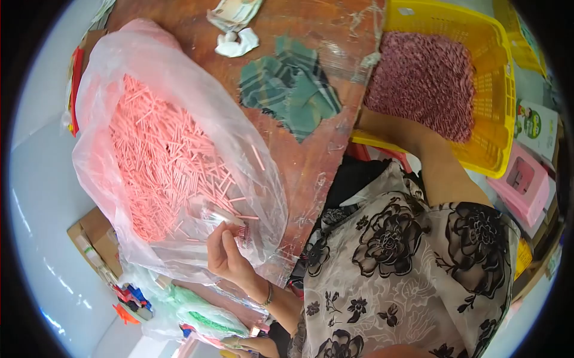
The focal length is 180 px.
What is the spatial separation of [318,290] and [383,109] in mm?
579

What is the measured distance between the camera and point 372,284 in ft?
0.576

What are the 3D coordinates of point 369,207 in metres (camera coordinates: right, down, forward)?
(0.134, 0.047, 0.292)

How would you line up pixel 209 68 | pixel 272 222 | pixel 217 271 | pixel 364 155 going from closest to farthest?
pixel 209 68 < pixel 217 271 < pixel 272 222 < pixel 364 155

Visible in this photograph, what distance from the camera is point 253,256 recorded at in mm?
399

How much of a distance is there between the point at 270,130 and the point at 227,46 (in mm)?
144

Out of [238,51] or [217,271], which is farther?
[217,271]

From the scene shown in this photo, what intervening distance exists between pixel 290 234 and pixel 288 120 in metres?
0.212

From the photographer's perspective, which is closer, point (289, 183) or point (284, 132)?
point (284, 132)

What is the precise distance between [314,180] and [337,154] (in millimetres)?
55

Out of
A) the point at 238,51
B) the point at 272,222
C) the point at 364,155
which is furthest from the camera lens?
the point at 364,155

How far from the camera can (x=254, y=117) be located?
0.840ft

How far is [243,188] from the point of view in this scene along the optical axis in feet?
0.983

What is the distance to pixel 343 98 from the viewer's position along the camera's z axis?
21.2 cm

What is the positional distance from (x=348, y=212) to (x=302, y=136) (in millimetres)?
193

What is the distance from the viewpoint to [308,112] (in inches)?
8.66

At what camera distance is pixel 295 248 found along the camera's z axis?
0.354 meters

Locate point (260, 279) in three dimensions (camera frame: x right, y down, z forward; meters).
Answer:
(-0.062, 0.201, 0.325)

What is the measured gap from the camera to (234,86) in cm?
24.2

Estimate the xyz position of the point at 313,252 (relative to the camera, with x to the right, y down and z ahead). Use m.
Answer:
(0.042, 0.142, 0.337)

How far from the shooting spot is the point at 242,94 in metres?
0.240

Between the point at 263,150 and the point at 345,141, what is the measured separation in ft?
0.372

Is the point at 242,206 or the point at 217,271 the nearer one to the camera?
the point at 217,271
